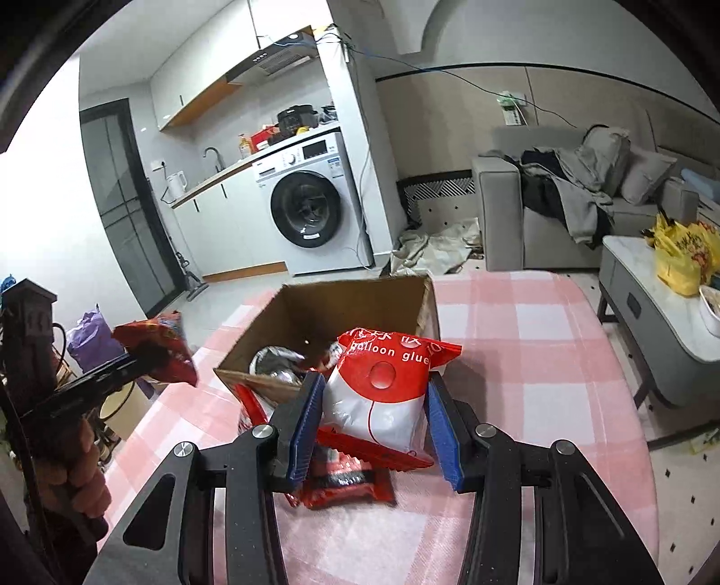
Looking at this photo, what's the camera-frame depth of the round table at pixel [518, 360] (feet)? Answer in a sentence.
The distance between the lens and the round table at pixel [518, 360] is 1.1 feet.
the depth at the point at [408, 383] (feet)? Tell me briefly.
The point at [408, 383] is at a depth of 0.4 feet.
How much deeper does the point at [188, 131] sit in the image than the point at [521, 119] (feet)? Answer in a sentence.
Seen from the camera, the point at [188, 131] lies further off than the point at [521, 119] by about 2.2 feet.
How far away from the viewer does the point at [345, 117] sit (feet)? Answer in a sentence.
The estimated depth of the point at [345, 117] from the camera is 4.7 feet.
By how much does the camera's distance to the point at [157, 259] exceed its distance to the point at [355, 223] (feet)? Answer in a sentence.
Seen from the camera, the point at [157, 259] lies further off than the point at [355, 223] by about 1.3 feet.
